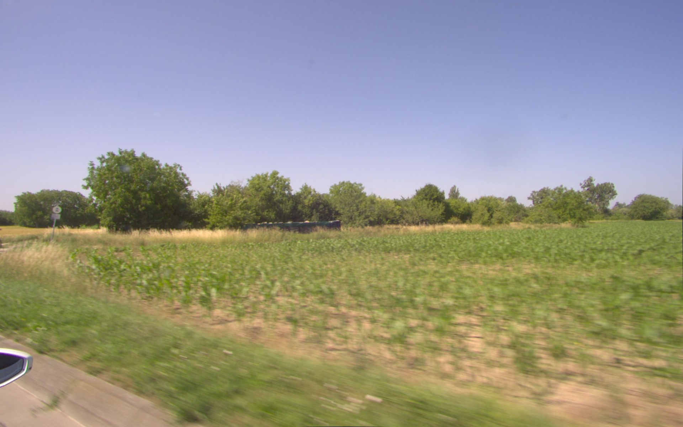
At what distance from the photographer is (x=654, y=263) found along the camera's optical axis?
15500 mm

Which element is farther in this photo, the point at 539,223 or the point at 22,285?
the point at 539,223

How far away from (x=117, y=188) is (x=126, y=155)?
4.74 m

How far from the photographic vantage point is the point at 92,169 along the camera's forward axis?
44238 millimetres

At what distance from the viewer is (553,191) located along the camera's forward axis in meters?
78.7

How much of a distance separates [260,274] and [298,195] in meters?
48.9

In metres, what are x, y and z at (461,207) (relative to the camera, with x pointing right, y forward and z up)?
(27.25, 79.41, 2.67)

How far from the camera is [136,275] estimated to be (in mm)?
9814

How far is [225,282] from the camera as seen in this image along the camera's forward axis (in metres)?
8.50

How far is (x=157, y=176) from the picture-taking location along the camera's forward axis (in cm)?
4426

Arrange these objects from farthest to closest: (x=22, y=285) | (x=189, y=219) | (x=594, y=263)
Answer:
1. (x=189, y=219)
2. (x=594, y=263)
3. (x=22, y=285)

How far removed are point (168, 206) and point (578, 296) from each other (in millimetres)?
47427

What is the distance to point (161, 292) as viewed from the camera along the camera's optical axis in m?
7.57

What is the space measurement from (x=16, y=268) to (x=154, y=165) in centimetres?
4009

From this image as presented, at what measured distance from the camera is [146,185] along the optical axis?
43.7 m

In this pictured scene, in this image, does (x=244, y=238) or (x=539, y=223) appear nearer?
(x=244, y=238)

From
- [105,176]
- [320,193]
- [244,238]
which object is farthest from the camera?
[320,193]

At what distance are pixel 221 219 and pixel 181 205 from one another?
61.3 feet

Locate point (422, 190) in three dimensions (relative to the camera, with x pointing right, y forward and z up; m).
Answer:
(17.36, 75.25, 6.03)

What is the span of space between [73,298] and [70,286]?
1.83 m

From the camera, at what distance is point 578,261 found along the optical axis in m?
15.1

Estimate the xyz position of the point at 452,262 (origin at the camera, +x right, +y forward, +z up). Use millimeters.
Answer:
(5200, 16384, -1914)

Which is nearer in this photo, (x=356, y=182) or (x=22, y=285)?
(x=22, y=285)
